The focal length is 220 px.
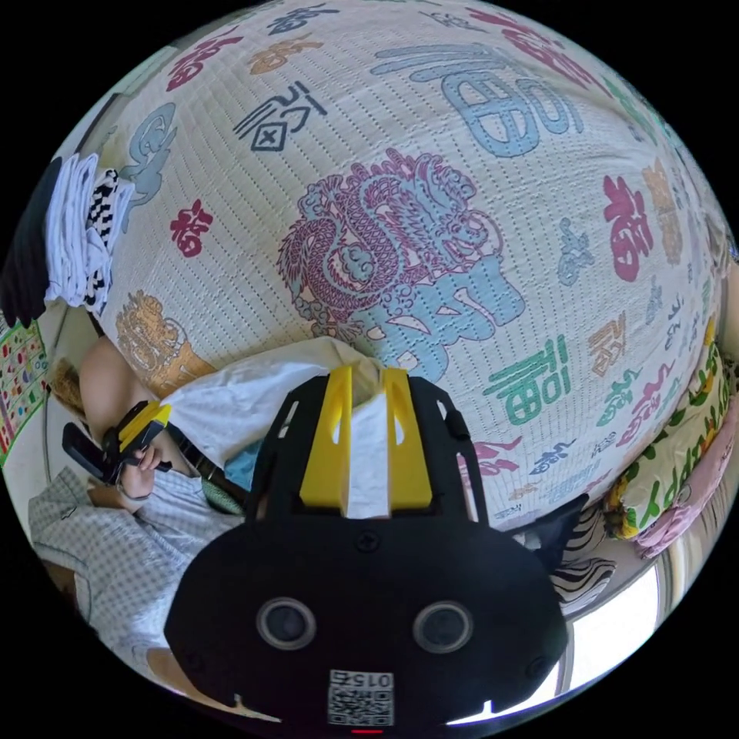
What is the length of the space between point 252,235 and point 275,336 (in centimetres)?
7.1

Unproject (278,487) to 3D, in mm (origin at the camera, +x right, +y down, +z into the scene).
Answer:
(-30, 36, 60)

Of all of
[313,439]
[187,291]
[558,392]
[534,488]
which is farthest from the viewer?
[534,488]

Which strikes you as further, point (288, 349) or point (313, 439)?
point (288, 349)

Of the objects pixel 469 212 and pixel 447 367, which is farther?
pixel 447 367

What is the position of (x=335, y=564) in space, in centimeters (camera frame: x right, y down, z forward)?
(-0.9, 4.5, 3.9)

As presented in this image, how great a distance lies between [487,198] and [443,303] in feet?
0.249

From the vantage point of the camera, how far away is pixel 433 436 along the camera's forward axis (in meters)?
0.078

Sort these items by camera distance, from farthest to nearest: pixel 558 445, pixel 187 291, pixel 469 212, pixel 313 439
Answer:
pixel 558 445 > pixel 187 291 > pixel 469 212 > pixel 313 439

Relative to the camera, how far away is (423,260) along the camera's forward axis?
0.384 ft

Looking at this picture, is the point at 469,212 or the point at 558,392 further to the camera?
the point at 558,392

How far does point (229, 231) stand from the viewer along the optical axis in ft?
0.344

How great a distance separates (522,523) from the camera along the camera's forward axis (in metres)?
0.366

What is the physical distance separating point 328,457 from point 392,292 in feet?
0.333

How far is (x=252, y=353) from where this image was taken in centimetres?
15.4

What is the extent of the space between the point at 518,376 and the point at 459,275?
99mm

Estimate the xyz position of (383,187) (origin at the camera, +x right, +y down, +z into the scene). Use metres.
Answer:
(0.007, -0.105, 0.095)

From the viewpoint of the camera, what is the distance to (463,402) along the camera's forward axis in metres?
0.171

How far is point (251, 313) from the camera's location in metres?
0.136

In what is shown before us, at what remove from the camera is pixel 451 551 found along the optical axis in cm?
4.1

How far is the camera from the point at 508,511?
31.4cm

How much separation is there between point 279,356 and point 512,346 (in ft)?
0.574

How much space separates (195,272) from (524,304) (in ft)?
0.794
